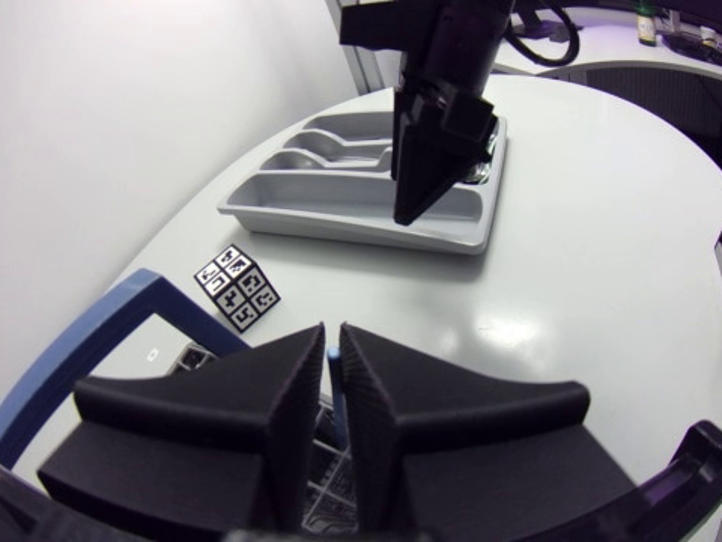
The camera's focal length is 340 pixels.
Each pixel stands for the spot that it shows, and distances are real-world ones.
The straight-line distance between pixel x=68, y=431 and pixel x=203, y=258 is 34.2 centimetres.
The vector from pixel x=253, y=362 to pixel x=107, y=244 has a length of 64.6 centimetres.
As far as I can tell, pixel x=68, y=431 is 29.7 centimetres from the camera.
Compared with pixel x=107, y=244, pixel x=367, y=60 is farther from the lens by 22.4 centimetres.
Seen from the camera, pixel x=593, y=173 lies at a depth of 35.8 centimetres.
